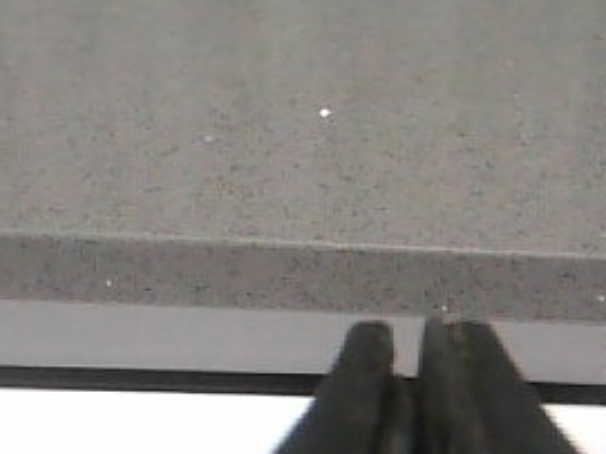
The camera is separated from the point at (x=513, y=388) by 104 millimeters.
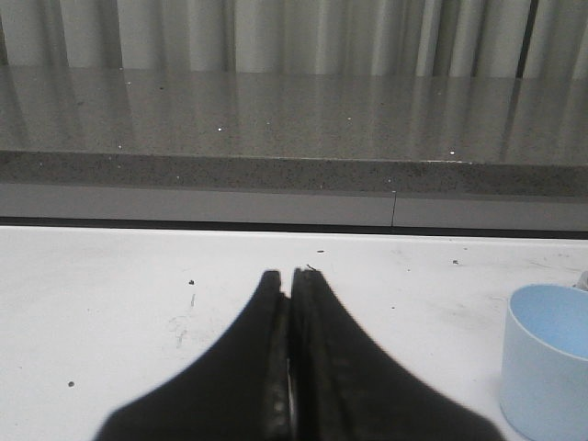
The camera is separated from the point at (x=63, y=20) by 1053 millimeters.
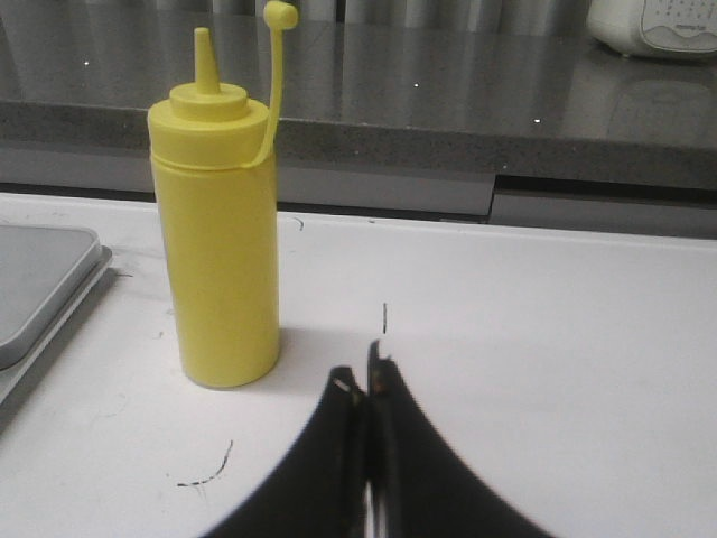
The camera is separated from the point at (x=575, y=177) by 509 millimeters.
